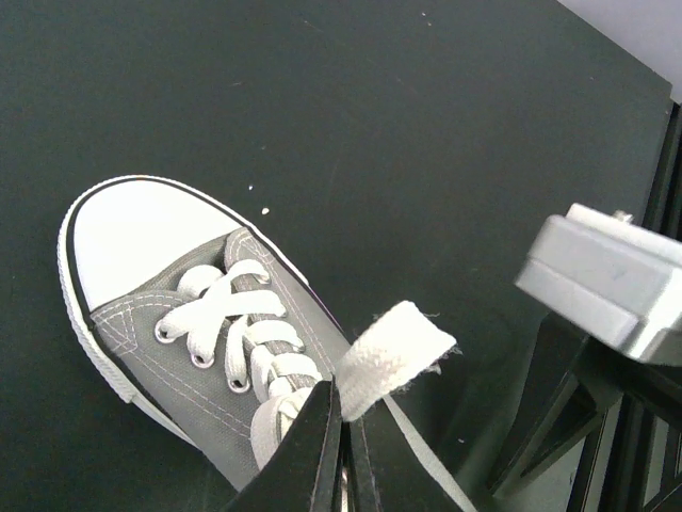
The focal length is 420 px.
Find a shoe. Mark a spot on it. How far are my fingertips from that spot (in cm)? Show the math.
Where the fingertips would meet: at (344, 404), depth: about 9.6 cm
Shoe: at (197, 320), depth: about 14.4 cm
Ahead = object depth - fingertip depth = 14.4 - 9.6 = 4.8 cm
Right of the fingertips: about -5.0 cm
Down from the fingertips: about -1.2 cm
Straight-line distance = sqrt(ahead^2 + right^2 + down^2) = sqrt(4.8^2 + (-5.0)^2 + (-1.2)^2) = 7.0 cm
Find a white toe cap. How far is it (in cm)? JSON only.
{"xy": [135, 224], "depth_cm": 16.9}
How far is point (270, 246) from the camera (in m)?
0.198
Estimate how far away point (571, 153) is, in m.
0.367
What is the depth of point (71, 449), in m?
0.162
